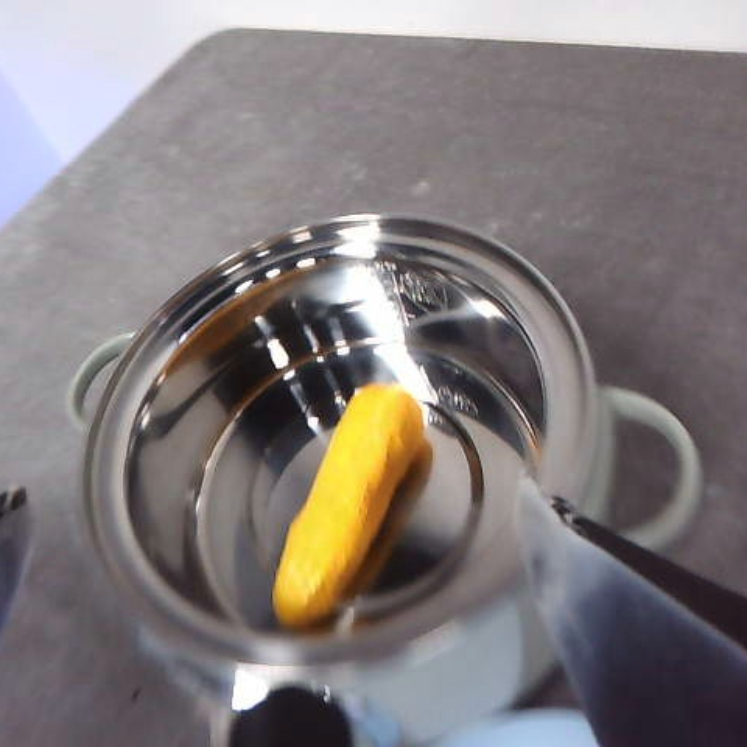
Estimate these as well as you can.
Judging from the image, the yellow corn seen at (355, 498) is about 0.13 meters long.
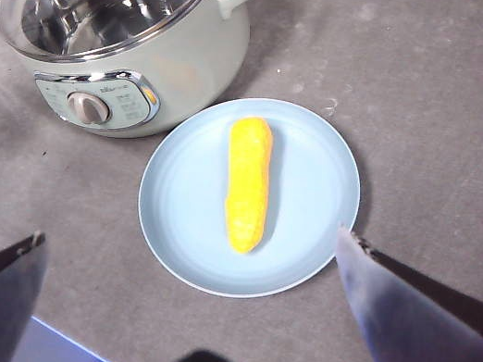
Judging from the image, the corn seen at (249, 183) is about 0.13 meters long.
